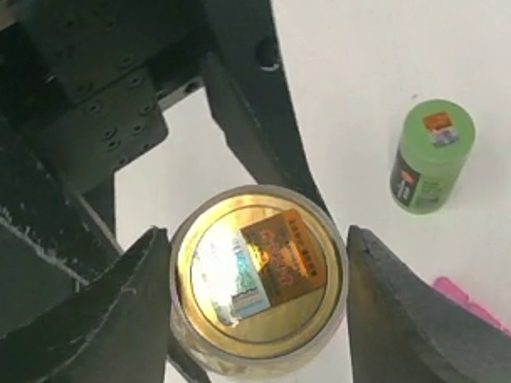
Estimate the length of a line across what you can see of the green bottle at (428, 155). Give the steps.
True size ≈ 4.6 cm
Opposite edges: (398, 146), (462, 167)
Size in pixels = √((462 - 398)² + (167 - 146)²) = 67 px
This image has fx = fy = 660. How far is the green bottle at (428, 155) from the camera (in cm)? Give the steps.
Depth = focal length · true size / size in pixels = 660 · 4.6 / 67 = 45.3 cm
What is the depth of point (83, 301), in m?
0.10
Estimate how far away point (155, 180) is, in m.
0.57
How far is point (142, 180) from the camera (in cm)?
56.7
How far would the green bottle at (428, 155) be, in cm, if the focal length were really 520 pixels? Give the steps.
Depth = focal length · true size / size in pixels = 520 · 4.6 / 67 = 35.7 cm
